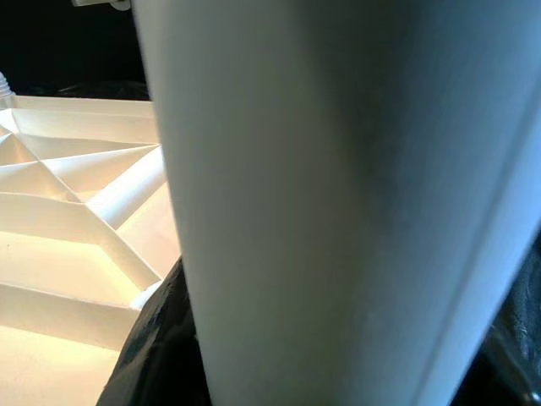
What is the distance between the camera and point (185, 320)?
0.06 metres

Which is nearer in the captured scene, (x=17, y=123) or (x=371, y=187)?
(x=371, y=187)

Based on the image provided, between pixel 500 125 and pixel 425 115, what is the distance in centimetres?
1.1

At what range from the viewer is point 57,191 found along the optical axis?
8.58 inches

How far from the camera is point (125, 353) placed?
0.06 metres

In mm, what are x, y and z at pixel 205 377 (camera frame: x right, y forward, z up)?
(-12, 65, -34)

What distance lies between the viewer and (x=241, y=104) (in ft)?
0.15

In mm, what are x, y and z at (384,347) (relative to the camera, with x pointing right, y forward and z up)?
(19, 55, -24)

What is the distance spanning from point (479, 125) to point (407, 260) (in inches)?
0.81

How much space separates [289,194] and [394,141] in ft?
0.05

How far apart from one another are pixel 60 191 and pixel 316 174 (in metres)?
0.22

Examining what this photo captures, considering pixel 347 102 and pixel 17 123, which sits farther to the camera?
pixel 17 123

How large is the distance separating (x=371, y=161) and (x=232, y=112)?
0.065ft

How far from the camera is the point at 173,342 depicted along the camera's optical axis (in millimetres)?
60

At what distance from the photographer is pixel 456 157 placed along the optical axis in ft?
0.14

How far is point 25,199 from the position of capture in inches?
7.28

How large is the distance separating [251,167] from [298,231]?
0.01 m

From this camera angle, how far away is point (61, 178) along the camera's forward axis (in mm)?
226

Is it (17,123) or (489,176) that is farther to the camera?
(17,123)

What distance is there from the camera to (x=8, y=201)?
18.7cm

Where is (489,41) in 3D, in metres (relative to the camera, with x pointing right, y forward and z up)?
(0.025, 0.039, 0.018)
